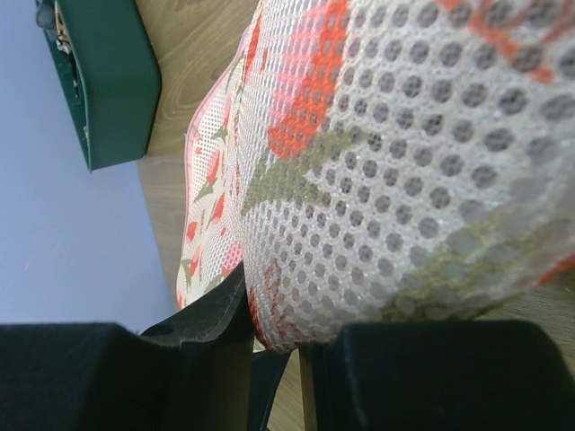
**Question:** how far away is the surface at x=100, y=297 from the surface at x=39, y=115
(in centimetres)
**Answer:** 34.4 cm

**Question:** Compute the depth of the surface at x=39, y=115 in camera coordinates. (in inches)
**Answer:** 23.3 in

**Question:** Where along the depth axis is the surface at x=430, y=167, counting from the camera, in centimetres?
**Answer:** 5.2 cm

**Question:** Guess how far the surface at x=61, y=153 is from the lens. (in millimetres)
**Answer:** 614 mm

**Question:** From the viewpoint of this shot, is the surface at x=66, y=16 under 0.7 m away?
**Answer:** yep

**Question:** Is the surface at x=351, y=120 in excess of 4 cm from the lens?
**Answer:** yep

